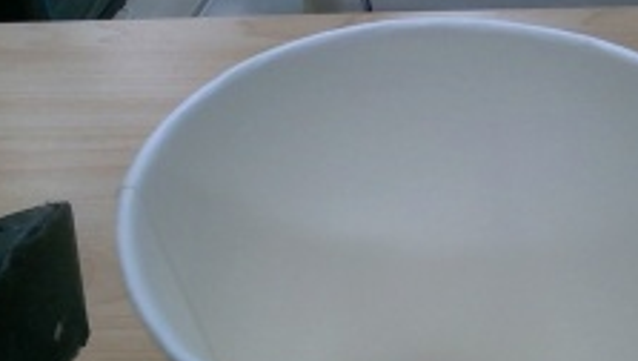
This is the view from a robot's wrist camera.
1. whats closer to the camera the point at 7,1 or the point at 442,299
point at 442,299
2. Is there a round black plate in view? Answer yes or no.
no
